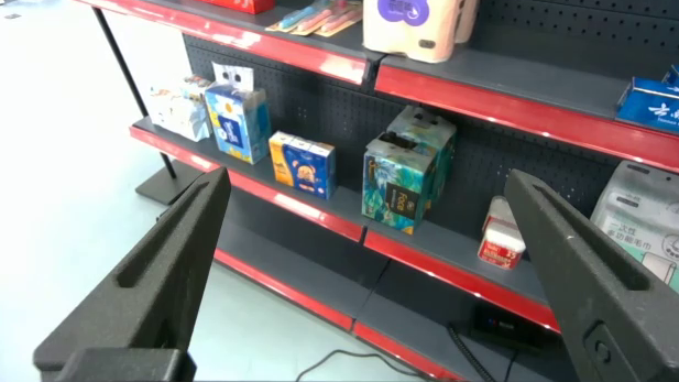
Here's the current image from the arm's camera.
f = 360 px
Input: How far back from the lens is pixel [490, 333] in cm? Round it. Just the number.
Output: 99
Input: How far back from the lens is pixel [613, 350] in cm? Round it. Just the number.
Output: 8
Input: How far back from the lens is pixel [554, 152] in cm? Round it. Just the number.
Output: 77
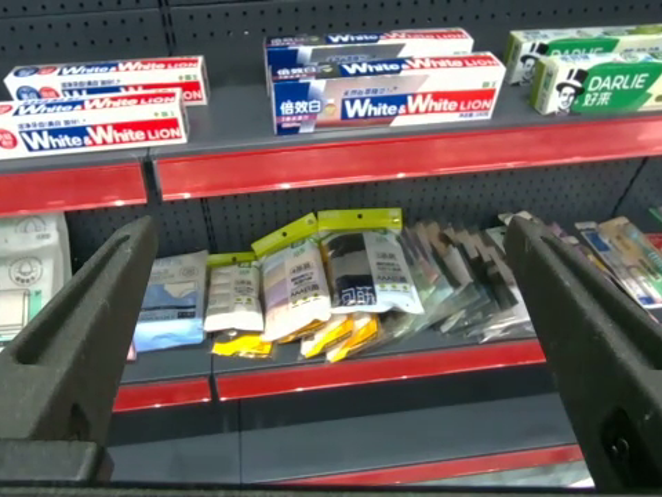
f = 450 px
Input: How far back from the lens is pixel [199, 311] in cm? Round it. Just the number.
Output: 77
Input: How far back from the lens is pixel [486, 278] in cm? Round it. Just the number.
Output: 84
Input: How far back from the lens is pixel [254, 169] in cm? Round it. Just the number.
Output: 45
